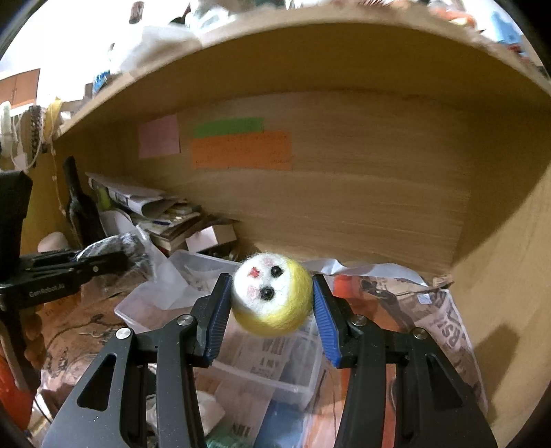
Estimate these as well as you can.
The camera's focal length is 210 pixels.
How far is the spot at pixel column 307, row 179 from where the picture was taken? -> 34 cm
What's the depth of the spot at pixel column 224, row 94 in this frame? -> 28 cm
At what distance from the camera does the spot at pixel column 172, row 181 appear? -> 44 cm
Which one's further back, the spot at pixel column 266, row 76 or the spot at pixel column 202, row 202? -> the spot at pixel column 202, row 202
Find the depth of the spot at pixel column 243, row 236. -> 43 cm
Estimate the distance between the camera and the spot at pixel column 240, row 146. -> 35 cm
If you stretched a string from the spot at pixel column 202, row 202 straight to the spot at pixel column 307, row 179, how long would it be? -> 23 cm
